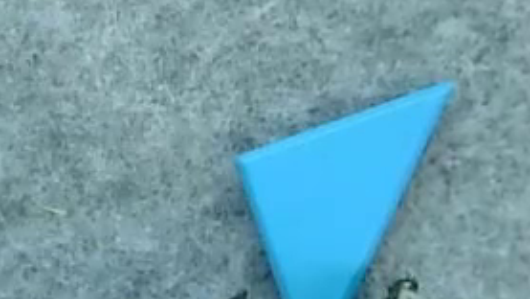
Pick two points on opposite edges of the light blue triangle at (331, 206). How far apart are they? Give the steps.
Real size ≈ 2.4 cm
Endpoints: (238, 162), (383, 231)
Size in pixels = √((383 - 238)² + (231 - 162)²) = 161 px
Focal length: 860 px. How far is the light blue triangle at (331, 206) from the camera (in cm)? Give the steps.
Distance from the camera = focal length · real size / size in pixels = 860 · 2.4 / 161 = 12.8 cm
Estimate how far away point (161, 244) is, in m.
0.14
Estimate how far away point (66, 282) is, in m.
0.14
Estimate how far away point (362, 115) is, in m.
0.13
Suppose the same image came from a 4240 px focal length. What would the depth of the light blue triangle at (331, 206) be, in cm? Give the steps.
Distance from the camera = focal length · real size / size in pixels = 4240 · 2.4 / 161 = 63.2 cm
